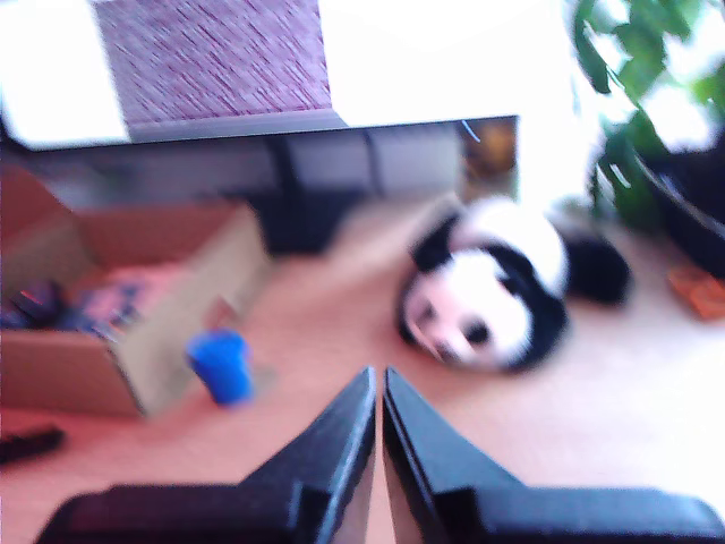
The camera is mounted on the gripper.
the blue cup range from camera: 318 mm.
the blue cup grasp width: 32 mm.
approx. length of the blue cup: 51 mm.
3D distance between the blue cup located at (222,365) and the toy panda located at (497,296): 174 mm.
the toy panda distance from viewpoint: 312 mm.
